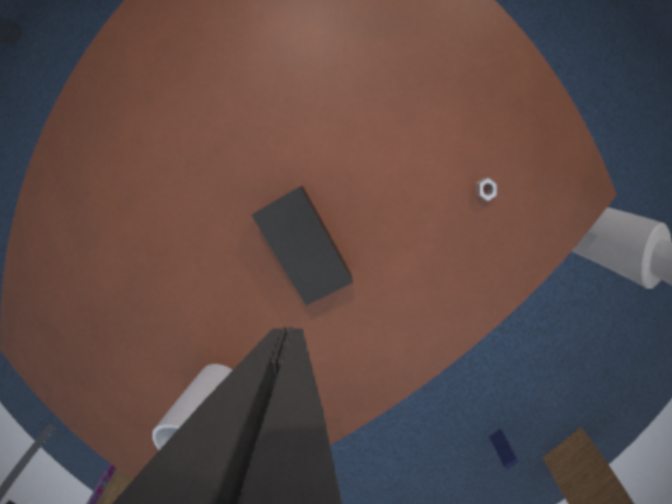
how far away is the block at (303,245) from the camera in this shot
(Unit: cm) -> 21.3 centimeters
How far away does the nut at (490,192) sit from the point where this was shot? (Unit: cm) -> 21.8 centimeters
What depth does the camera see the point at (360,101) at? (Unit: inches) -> 8.1 inches
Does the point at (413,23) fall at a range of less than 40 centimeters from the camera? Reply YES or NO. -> YES
